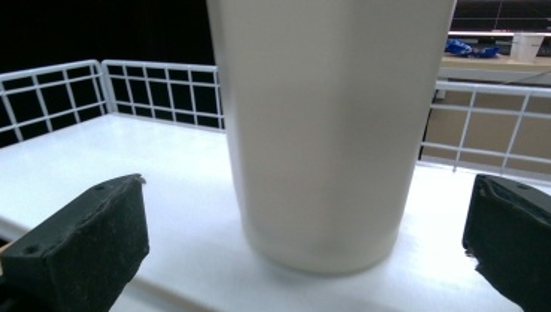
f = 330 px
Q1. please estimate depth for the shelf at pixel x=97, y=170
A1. Looks like 20.2 cm.

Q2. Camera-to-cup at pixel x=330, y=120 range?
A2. I'd estimate 8.9 cm.

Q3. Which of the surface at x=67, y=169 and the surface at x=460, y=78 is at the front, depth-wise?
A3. Going with the surface at x=67, y=169.

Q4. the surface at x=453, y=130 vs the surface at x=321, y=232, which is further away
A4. That's the surface at x=453, y=130.

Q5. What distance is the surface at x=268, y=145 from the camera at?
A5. Approximately 9.9 cm.

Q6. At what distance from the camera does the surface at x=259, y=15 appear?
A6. Close to 8.2 cm.

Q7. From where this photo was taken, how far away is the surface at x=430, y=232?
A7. Roughly 14.0 cm from the viewpoint.

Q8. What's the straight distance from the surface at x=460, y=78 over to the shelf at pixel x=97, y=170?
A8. About 135.7 cm, straight-line.

